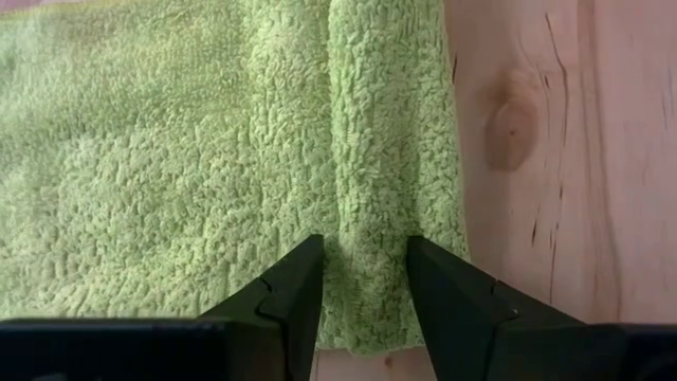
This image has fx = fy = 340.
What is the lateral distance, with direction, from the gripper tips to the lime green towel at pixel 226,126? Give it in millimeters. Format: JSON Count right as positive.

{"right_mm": -50}

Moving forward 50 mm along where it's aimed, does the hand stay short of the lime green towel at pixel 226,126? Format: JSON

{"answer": false}

